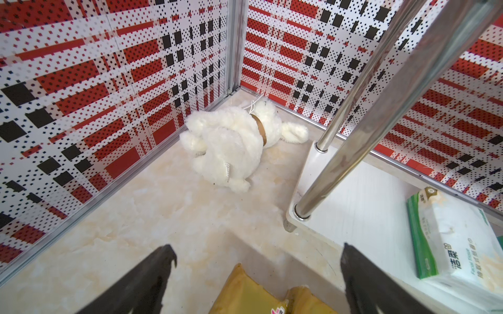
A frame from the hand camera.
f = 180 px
Would light from a torch held at the white plush toy at column 234, row 144 have to travel left or right across the picture to reach the shelf leg at column 340, row 163?
(A) right
(B) left
-> (A)
Suppose this picture is shown in a mirrored, selfie-style preview. Does the white plush toy at column 234, row 144 appear on the left or right side of the shelf leg at column 340, row 163?
(A) left
(B) right
-> (B)
If the two were slid sideways, each keeping its distance from the camera, until they overlapped in the picture, which of the white plush toy at column 234, row 144 or the shelf leg at column 340, row 163 would be on top?
(A) the shelf leg
(B) the white plush toy
-> (A)
